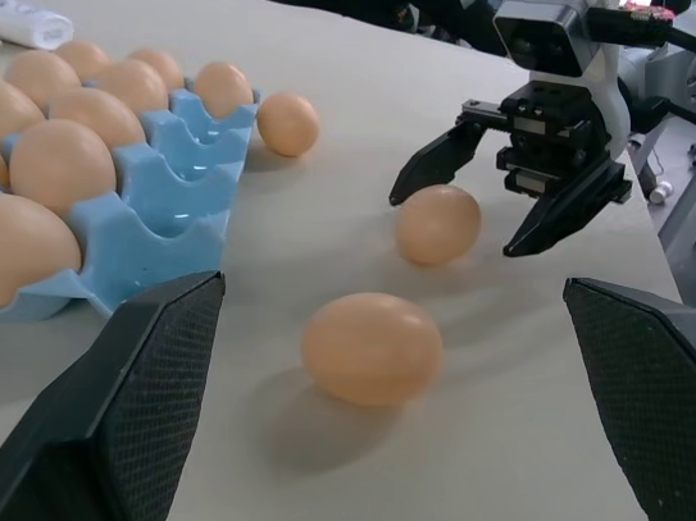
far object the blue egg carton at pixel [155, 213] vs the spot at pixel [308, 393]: The blue egg carton at pixel [155, 213].
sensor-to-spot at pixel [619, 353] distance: 83 mm.
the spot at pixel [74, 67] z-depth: 304 mm.
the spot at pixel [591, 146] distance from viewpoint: 247 mm.
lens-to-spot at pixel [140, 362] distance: 67 mm.
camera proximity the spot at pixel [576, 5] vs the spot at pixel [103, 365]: The spot at pixel [103, 365].
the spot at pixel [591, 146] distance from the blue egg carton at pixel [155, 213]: 211 mm.
